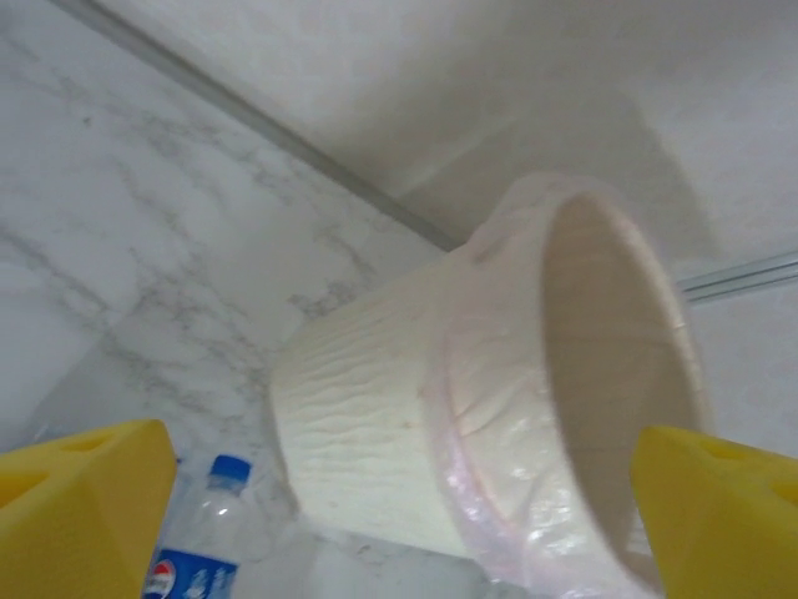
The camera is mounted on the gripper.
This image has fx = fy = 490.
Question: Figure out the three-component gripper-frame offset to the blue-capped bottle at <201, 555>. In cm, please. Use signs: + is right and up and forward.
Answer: -13.7, -24.2, +12.9

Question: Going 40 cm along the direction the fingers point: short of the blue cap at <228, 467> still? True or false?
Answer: False.

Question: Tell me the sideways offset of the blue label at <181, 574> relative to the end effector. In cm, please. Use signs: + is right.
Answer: -14.6

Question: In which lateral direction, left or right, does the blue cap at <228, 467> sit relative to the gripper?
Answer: left

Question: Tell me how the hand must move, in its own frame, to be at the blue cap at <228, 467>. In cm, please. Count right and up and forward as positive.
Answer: -13.5, -22.6, +19.1

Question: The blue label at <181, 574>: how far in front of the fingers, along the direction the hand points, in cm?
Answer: 11.7

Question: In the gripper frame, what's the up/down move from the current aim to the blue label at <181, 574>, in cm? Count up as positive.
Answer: -24.5

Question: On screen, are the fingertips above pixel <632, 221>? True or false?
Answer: False.

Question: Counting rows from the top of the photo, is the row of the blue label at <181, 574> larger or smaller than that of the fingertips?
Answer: Larger.

